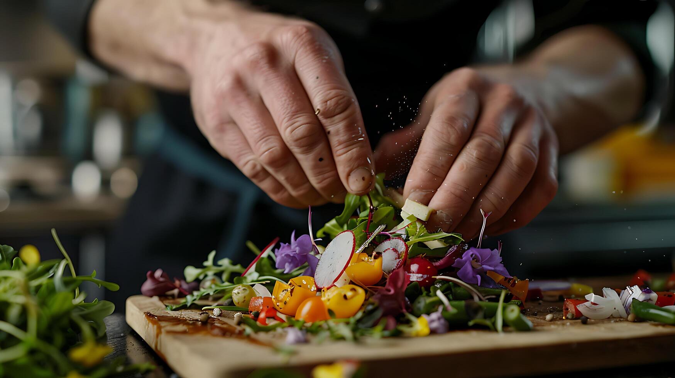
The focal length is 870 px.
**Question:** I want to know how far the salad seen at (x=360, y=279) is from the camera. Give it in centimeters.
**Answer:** 53.6

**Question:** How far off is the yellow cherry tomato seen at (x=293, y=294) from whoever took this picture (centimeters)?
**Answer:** 53.3

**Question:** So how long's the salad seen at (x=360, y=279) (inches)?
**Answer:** 9.5

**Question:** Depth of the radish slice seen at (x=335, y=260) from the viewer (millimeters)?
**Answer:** 545

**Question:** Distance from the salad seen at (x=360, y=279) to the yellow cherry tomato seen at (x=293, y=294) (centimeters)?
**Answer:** 4.2

